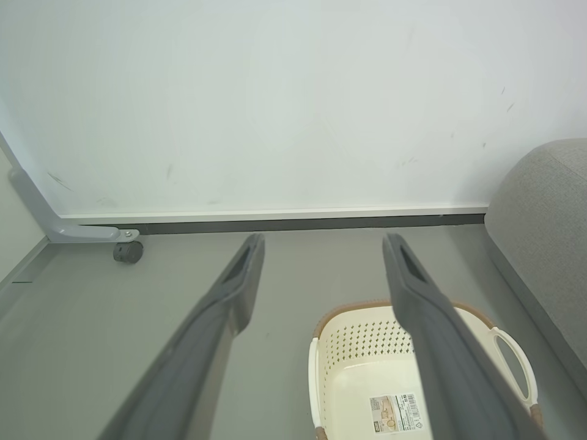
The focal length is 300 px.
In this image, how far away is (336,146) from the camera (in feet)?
2.241

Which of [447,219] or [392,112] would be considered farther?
[447,219]

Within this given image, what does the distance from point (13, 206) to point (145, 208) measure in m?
0.257

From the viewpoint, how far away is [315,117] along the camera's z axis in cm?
64.6

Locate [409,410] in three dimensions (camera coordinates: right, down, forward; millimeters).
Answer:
(201, 332, 471)

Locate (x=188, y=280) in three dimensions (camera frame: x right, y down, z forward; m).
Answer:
(-0.243, 0.143, 0.710)

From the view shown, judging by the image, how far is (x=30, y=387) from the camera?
53.5 cm

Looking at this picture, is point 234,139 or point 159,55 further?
point 234,139

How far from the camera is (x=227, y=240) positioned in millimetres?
809

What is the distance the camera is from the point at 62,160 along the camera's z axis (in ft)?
2.322

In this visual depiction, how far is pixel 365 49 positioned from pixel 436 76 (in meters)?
0.161

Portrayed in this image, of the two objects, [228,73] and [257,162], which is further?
[257,162]

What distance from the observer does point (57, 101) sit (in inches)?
24.81

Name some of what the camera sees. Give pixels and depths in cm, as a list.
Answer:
- rectangular sticker (397,414): 46.9 cm
- laundry basket (358,341): 51.6 cm

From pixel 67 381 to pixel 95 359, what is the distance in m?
0.053

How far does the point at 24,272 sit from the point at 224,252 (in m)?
0.469

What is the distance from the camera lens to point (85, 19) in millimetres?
545

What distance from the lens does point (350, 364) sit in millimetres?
533
